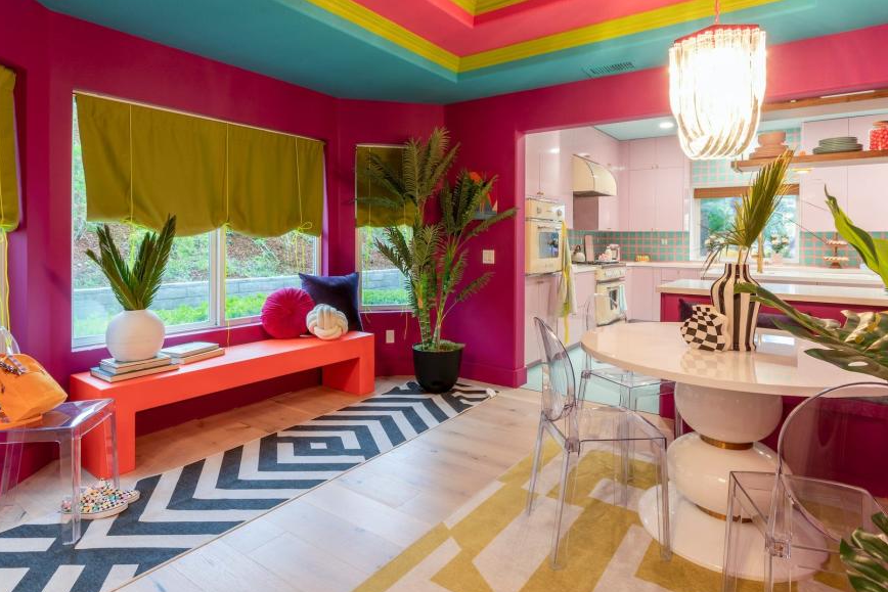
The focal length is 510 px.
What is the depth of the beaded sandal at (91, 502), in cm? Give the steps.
Edges: (61, 510), (128, 501)
True span ≈ 29.6 cm
Apparent span = √((128 − 61)² + (510 − 501)²) = 68 px
Distance = focal length × true span ÷ apparent span = 510 × 29.6 ÷ 68 = 222.0 cm
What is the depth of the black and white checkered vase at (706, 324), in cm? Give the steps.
Edges: (702, 304), (702, 349)
True span ≈ 19.3 cm
Apparent span = 349 − 304 = 45 px
Distance = focal length × true span ÷ apparent span = 510 × 19.3 ÷ 45 = 218.7 cm
